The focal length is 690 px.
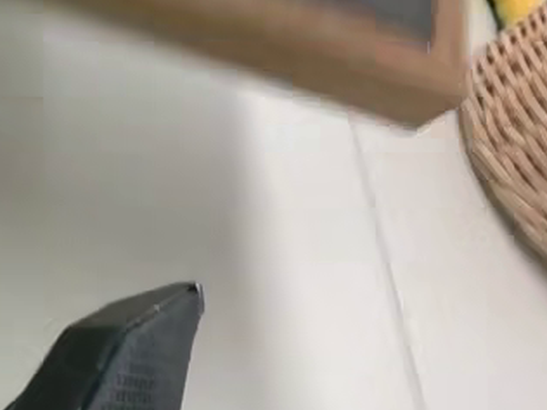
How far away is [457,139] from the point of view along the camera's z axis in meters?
0.369

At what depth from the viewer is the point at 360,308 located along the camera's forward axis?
0.790 feet

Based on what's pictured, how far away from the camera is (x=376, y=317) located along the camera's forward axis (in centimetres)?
24.4

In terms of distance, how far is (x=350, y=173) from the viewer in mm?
277

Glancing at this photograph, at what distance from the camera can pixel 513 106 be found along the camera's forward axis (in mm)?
348

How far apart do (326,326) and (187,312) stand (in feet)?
0.439

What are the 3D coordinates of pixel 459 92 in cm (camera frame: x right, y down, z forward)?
(3.6, -2.2, 13.0)

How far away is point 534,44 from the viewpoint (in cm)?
35.2

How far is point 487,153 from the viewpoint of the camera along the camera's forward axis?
1.153 feet

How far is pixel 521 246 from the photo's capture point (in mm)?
368

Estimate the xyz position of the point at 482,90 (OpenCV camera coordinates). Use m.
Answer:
(0.114, -0.062, 0.363)

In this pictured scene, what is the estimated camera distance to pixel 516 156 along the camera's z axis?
34.3cm

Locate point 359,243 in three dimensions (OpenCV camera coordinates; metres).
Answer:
(0.033, 0.015, 0.259)
